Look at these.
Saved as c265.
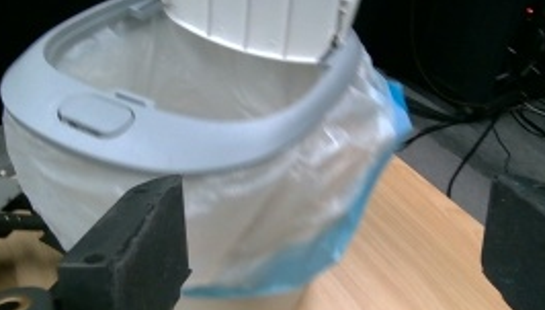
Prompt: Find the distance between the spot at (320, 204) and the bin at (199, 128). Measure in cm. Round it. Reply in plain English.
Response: The straight-line distance between the spot at (320, 204) and the bin at (199, 128) is 8 cm.

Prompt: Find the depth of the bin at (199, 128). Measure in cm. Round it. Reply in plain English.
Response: The distance between the lens and the bin at (199, 128) is 22 cm.

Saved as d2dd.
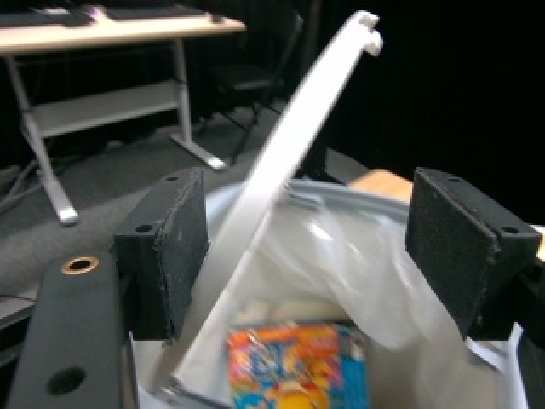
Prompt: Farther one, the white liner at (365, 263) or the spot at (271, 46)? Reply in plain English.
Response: Ranking the white liner at (365, 263) and the spot at (271, 46) by depth, the farther comes out as the spot at (271, 46).

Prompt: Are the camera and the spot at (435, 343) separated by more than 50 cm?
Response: No

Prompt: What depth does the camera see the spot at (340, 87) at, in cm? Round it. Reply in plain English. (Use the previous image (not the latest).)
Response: Looking through the camera, the spot at (340, 87) is about 26 cm away.

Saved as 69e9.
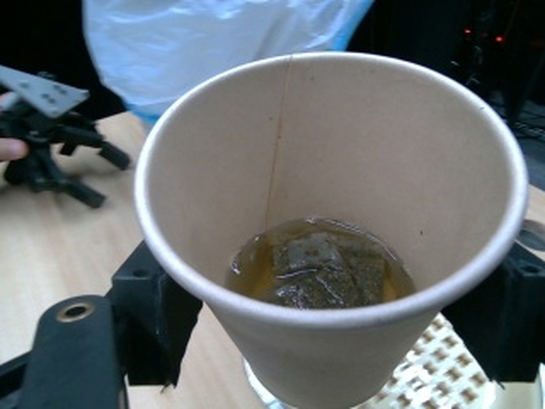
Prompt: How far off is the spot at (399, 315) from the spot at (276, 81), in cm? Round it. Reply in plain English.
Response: Going straight from the spot at (276, 81) to the spot at (399, 315) covers 6 cm.

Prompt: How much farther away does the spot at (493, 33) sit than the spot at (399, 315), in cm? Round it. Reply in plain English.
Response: The distance from the camera to the spot at (493, 33) exceeds that to the spot at (399, 315) by 179 cm.

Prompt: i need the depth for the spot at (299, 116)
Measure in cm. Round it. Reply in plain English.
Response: The range from the camera to the spot at (299, 116) is 10 cm.

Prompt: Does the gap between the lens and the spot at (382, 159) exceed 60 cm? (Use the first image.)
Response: No

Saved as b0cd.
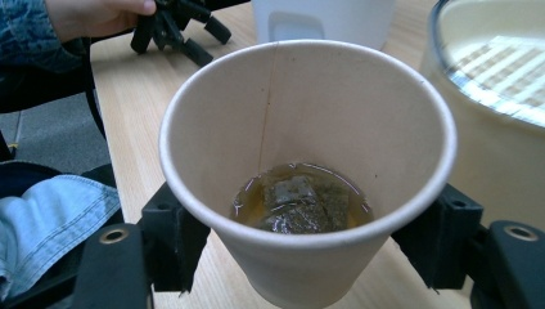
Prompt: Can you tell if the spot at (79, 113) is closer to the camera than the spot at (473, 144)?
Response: No

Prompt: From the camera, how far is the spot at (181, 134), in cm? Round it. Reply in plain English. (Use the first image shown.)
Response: The spot at (181, 134) has a depth from the camera of 21 cm.

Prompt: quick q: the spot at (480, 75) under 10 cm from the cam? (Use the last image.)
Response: No

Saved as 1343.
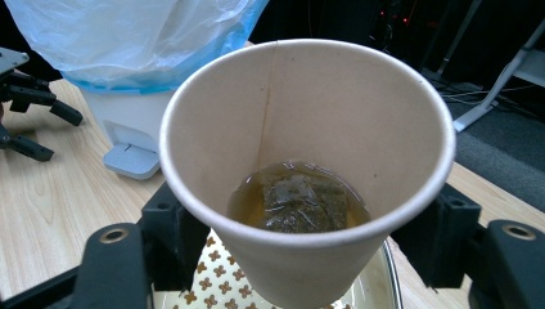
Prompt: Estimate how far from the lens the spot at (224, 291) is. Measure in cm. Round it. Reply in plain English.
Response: The spot at (224, 291) appears at a camera distance of 17 cm.

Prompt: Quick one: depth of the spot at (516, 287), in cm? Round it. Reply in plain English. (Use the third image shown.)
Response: The z-distance from the camera to the spot at (516, 287) is 7 cm.

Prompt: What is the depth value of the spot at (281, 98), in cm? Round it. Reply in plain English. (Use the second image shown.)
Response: By my estimate, the spot at (281, 98) is 223 cm from the camera.

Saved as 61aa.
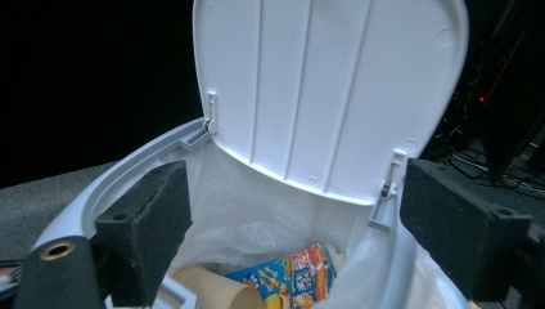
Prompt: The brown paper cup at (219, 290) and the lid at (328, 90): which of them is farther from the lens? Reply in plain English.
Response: In terms of distance to the camera, between the brown paper cup at (219, 290) and the lid at (328, 90) the larger belongs to the brown paper cup.

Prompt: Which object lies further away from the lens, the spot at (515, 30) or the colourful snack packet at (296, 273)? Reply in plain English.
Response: Checking the spot at (515, 30) against the colourful snack packet at (296, 273), the farther from the camera turns out to be the spot at (515, 30).

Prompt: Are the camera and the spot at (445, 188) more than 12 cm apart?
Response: No

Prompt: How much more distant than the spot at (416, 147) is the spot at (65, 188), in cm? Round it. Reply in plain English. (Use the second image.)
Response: The camera's distance to the spot at (65, 188) is greater than its distance to the spot at (416, 147) by 45 cm.

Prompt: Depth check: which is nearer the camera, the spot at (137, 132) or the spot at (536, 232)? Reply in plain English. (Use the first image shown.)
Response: Comparing the spot at (137, 132) and the spot at (536, 232), the smaller distance from the camera belongs to the spot at (536, 232).

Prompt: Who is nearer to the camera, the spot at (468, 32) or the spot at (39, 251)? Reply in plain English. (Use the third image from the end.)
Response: Between the spot at (468, 32) and the spot at (39, 251), the one that comes first in depth is the spot at (468, 32).

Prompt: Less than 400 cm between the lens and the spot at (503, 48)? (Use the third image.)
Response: Yes

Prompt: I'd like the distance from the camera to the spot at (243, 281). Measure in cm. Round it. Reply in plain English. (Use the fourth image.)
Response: The spot at (243, 281) is at a depth of 18 cm.

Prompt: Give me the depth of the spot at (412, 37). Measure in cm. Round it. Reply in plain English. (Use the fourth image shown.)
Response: The spot at (412, 37) appears at a camera distance of 41 cm.

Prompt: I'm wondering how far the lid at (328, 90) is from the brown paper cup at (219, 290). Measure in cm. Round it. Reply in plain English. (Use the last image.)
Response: The brown paper cup at (219, 290) and the lid at (328, 90) are 20 cm apart.

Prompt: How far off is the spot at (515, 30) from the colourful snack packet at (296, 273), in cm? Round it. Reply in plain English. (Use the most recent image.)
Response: The actual distance between the colourful snack packet at (296, 273) and the spot at (515, 30) is close to 197 cm.

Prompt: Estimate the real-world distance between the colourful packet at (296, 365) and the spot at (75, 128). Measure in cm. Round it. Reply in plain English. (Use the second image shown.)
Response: Straight-line distance, the colourful packet at (296, 365) to the spot at (75, 128): 188 cm.

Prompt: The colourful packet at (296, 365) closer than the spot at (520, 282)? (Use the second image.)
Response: No

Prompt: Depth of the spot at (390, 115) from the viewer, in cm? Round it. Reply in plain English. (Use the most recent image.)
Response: The distance between the lens and the spot at (390, 115) is 16 cm.

